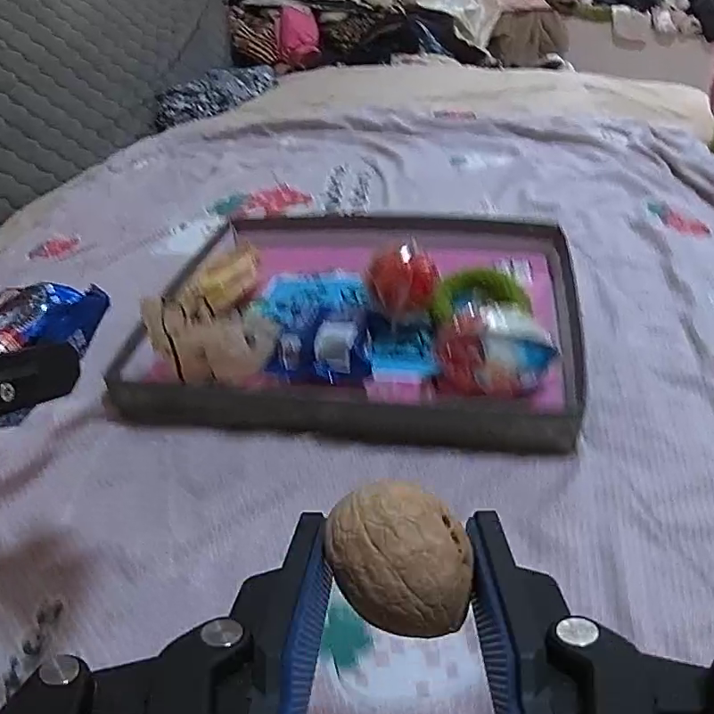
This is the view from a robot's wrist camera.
Query: Which way, up or down in the image, would the tray located at (542, 422) have to slide to end up at the red ball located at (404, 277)?
Result: up
Query: To place the tray located at (542, 422) at the red ball, which direction across the image would it travel, left or right?
Result: left
Query: Does the red ball span less than 3 centimeters in width?
Result: No.
